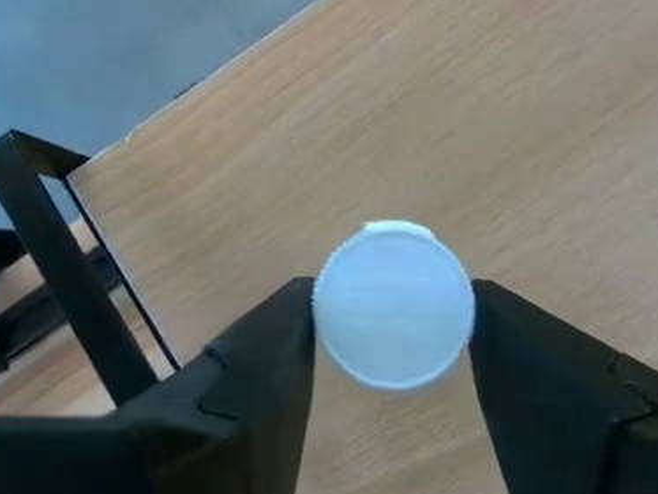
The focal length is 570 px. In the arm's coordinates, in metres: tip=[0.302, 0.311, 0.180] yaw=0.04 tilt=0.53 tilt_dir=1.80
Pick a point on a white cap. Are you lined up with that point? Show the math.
White cap: pixel (394, 297)
Spot straight below the gripper: (402, 307)
Error right in the picture ~ -0.001 m
Error up in the picture ~ 0.001 m
Picture right, in the arm's axes = (cos(yaw), sin(yaw)) = (cos(0.04), sin(0.04)) = (0.999, 0.040)
Picture up, in the arm's axes = (-sin(yaw), cos(yaw)) = (-0.040, 0.999)
Move = error right * picture right + error up * picture up = -0.001 * (0.999, 0.040) + 0.001 * (-0.040, 0.999) = (-0.001, 0.001) m
New position = tip + move = (0.302, 0.311) + (-0.001, 0.001) = (0.301, 0.312) m
Distance to move = sqrt((-0.001)**2 + 0.001**2) = 0.001 m
Lined up (within 0.02 m)? 0.001 < 0.02, so yes
